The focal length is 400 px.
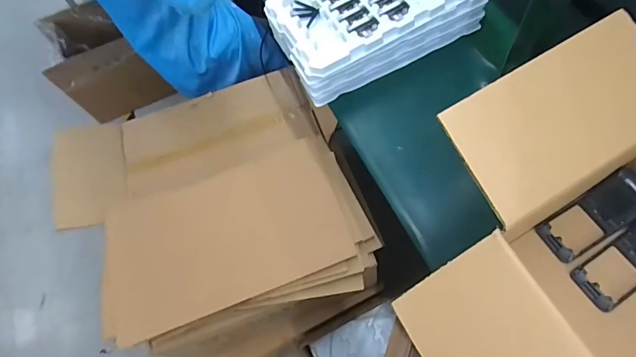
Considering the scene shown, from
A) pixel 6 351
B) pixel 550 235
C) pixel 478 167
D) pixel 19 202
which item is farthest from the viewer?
pixel 19 202

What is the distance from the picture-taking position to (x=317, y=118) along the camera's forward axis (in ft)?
3.667

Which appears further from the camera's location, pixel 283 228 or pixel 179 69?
pixel 179 69

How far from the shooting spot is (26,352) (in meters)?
1.566

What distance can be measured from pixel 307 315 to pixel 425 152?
2.029 feet

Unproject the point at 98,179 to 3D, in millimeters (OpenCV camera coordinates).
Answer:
(-522, -3, 1034)

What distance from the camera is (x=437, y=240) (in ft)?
2.569

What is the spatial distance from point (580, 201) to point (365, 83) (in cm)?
48.2

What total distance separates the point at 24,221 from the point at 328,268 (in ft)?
4.487

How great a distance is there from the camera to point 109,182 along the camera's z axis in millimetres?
1046

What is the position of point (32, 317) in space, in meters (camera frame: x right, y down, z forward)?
(-1.011, 0.491, 1.599)

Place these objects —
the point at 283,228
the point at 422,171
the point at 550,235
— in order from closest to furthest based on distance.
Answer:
the point at 550,235 < the point at 422,171 < the point at 283,228

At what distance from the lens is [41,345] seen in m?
1.572

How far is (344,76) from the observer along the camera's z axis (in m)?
0.842

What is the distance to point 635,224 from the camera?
23.51 inches

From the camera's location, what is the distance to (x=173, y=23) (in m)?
1.140

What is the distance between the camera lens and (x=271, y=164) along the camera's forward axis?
977 millimetres

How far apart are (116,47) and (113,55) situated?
0.115 feet

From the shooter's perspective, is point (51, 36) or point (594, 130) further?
point (51, 36)

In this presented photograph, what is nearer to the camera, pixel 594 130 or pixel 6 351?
pixel 594 130

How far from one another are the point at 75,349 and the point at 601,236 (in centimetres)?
167.5

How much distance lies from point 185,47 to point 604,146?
43.29 inches

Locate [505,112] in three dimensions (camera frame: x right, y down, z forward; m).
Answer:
(0.234, -0.082, 0.477)
